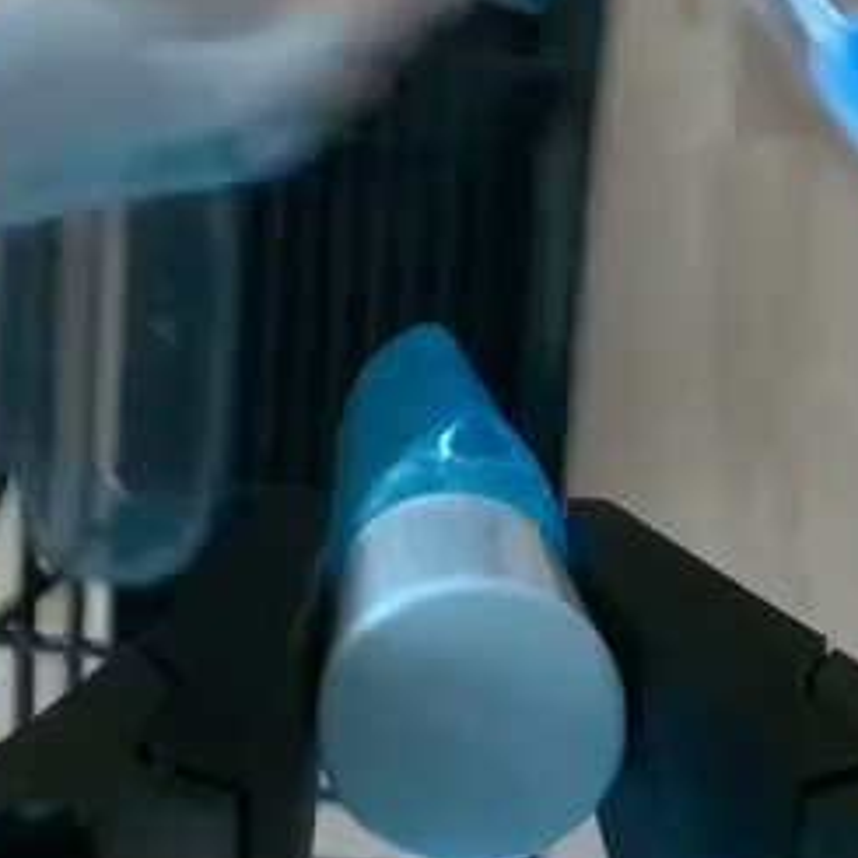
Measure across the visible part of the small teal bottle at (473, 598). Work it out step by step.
Physical span ≈ 1.8 cm
Endpoints: (334, 598), (579, 598)
Apparent span = 579 − 334 = 245 px
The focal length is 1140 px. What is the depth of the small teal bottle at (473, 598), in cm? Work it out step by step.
Distance from the camera = focal length × physical span ÷ apparent span = 1140 × 1.8 ÷ 245 = 8.4 cm
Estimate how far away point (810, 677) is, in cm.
7.0
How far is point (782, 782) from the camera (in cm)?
6.1
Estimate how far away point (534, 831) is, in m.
0.08
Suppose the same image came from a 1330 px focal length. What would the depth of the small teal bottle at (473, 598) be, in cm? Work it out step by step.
Distance from the camera = focal length × physical span ÷ apparent span = 1330 × 1.8 ÷ 245 = 9.8 cm
